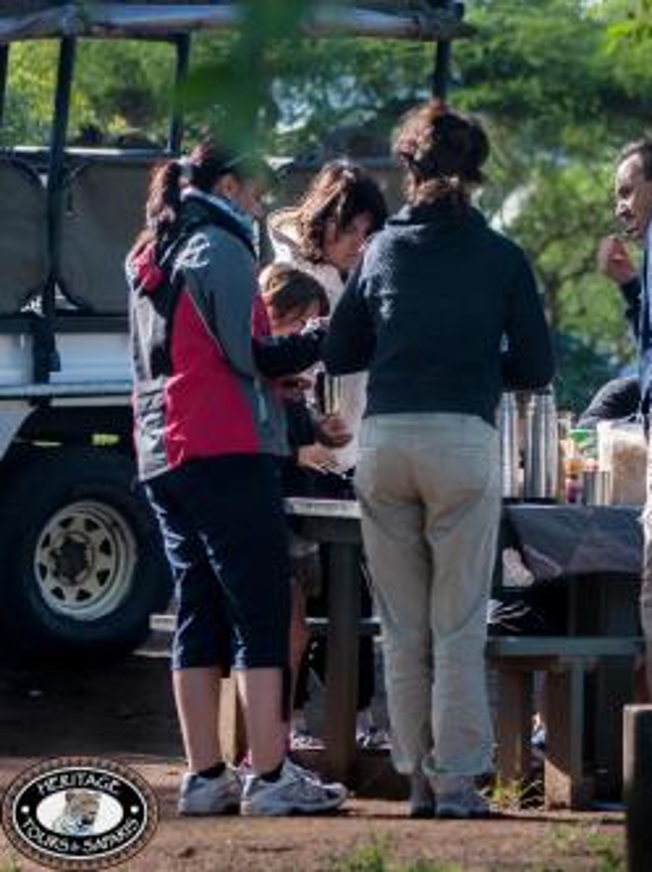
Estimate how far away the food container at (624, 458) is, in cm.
1528.3
